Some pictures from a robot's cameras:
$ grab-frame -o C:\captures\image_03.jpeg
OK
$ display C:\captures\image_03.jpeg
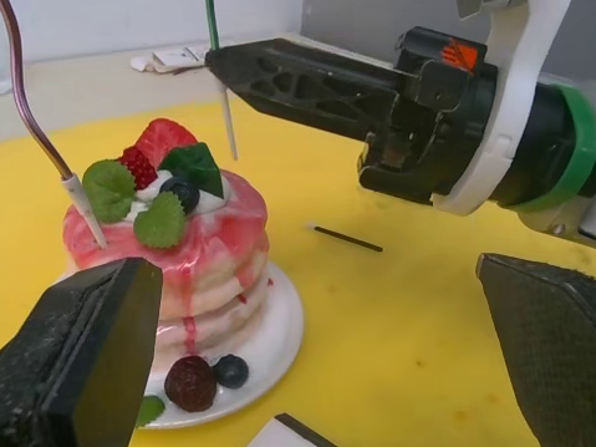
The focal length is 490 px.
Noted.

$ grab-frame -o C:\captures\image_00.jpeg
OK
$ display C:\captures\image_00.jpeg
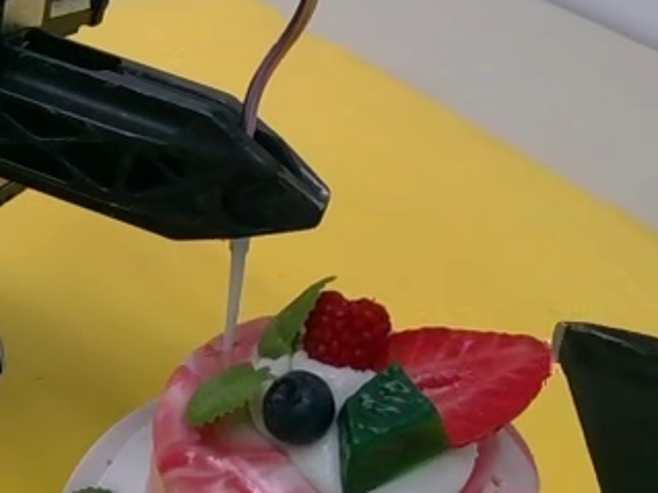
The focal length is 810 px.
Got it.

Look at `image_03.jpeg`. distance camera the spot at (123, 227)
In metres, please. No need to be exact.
0.18 metres.
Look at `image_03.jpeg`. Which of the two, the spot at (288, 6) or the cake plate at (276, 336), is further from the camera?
The spot at (288, 6).
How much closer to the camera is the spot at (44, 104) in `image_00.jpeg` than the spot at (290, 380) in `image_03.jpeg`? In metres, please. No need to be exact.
0.06 metres.
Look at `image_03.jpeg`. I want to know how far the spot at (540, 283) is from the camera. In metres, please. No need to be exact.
0.08 metres.
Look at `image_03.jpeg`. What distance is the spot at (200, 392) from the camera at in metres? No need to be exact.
0.18 metres.
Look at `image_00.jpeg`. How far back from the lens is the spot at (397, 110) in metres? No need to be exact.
0.44 metres.
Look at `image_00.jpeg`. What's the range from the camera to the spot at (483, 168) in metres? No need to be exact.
0.41 metres.
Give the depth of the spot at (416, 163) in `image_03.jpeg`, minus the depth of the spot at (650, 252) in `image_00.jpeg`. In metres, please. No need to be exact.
-0.20 metres.
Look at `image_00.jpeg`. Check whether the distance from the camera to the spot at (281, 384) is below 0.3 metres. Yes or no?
Yes.
